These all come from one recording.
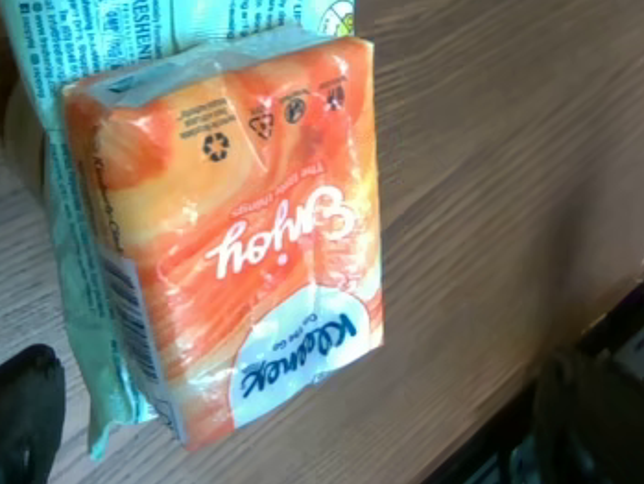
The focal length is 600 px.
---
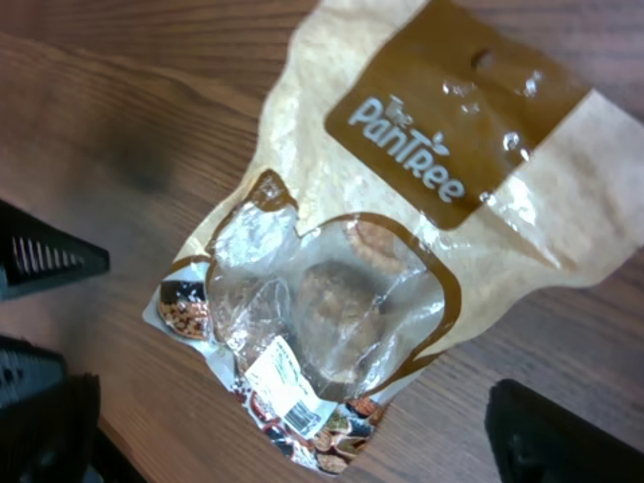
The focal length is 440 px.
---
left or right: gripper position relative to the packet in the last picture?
left
